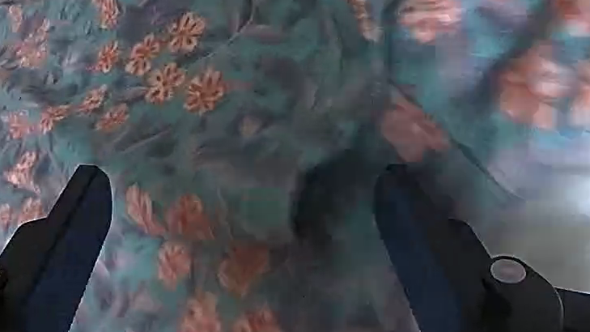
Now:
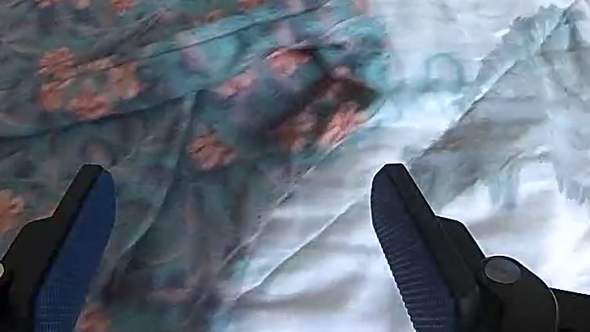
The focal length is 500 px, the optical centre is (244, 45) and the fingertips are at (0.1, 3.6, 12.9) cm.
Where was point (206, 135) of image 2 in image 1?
[404, 105]
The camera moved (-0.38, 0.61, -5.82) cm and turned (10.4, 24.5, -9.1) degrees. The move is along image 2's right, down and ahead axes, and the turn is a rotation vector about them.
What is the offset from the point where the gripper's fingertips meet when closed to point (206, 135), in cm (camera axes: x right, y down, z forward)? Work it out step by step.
Match in image 1: (404, 105)
Lens distortion: small
With the camera's turn undone = (404, 105) rotated by (-10.4, -24.5, 9.1) degrees = (168, 205)
Disparity in y = 205 - 135 = 70 px
Pixels from centre = 205 - 45 = 160 px
Depth = (focal length * move down - pixels from centre * move ahead) / disparity = (500 * 0.61 - 160 * (-5.82)) / 70 = (305 - (-931.2)) / 70 = 1236.2 / 70 = 17.7 cm
Right of the camera = (x - centre x) * depth / focal length = (206 - 244) * 17.7 / 500 = -1.3 cm
Down from the camera = (y - centre y) * depth / focal length = (135 - 45) * 17.7 / 500 = 3.2 cm
Offset = (right, down, depth) - fingertips = (-1.3, 3.2, 17.7) - (0.1, 3.6, 12.9) = (-1.4, -0.4, 4.8) cm
Between the fingers? no
